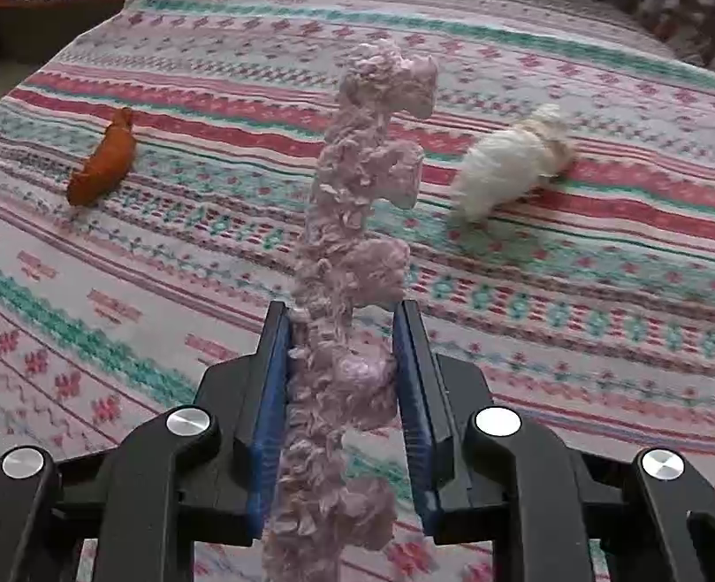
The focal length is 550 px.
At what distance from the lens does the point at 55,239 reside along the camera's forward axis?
296 mm

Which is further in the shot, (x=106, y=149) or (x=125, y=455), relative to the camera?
(x=106, y=149)

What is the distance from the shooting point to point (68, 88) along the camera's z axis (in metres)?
0.410

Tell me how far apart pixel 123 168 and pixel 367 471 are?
24.1 cm

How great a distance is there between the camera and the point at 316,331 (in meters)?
0.115

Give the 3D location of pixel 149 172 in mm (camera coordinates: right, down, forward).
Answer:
(-132, -72, 323)

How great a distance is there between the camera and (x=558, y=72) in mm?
330

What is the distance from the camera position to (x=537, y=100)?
313 mm

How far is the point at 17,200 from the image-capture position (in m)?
0.324

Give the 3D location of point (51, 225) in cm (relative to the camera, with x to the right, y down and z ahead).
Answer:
(-19.3, -3.4, 30.4)

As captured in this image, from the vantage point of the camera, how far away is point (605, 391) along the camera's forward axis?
203 mm

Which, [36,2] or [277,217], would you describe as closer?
[277,217]

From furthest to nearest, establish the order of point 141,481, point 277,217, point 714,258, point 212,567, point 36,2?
point 36,2 → point 277,217 → point 714,258 → point 212,567 → point 141,481

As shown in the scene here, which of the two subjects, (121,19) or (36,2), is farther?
(36,2)

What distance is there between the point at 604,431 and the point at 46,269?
0.298 metres

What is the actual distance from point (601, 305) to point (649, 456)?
0.171 m

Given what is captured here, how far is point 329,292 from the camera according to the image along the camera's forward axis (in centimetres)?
11.8

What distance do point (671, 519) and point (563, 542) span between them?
0.050 ft

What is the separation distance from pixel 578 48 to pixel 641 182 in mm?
139

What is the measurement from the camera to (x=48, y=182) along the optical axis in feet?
1.088

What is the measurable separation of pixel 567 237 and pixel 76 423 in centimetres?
24.8

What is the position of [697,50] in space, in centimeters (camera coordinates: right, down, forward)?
(32.5, -20.8, 40.3)

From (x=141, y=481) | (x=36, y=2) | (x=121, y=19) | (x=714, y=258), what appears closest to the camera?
(x=141, y=481)
